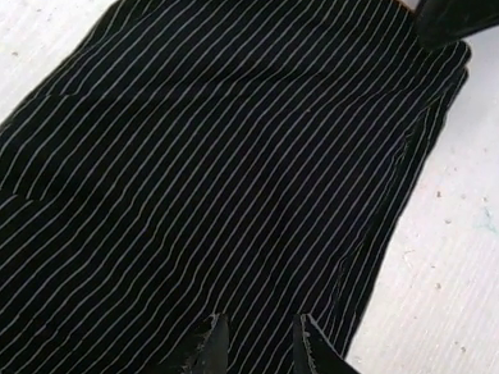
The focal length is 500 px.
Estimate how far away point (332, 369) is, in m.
0.10
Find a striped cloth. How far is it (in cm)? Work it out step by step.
Position in the image: (218, 159)
Edges: (21, 103), (380, 260)
Span in pixels = √((380 - 21)² + (260 - 103)²) = 392 px
Real span ≈ 17.4 cm
Distance from the camera = focal length × real span / span in pixels = 500 × 17.4 / 392 = 22.2 cm
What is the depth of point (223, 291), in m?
0.22
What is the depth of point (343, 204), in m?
0.24
